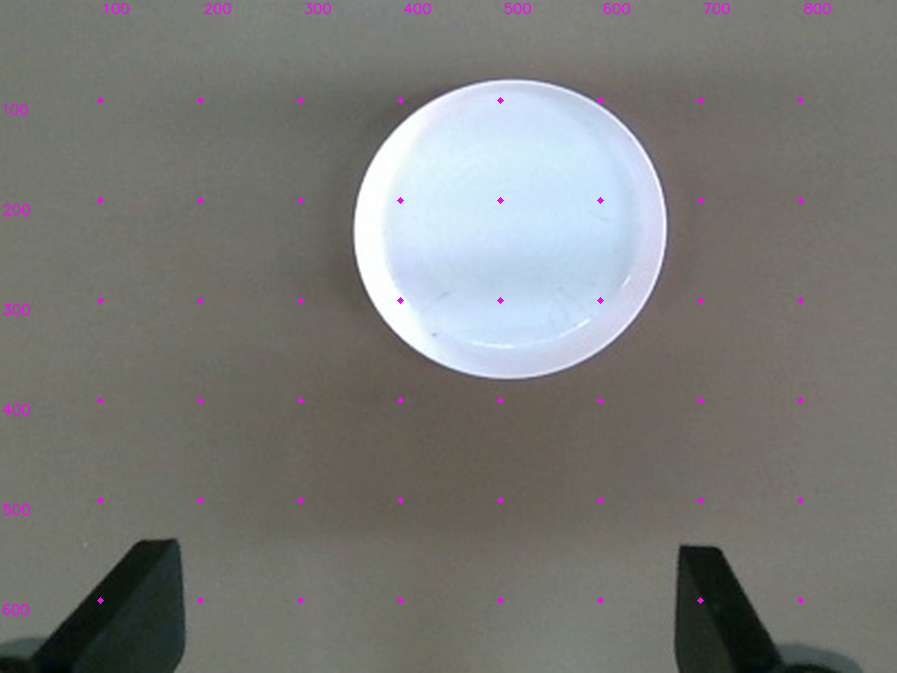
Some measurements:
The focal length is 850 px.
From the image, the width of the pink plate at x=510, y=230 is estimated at 0.187 m.
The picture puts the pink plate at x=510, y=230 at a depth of 0.514 m.
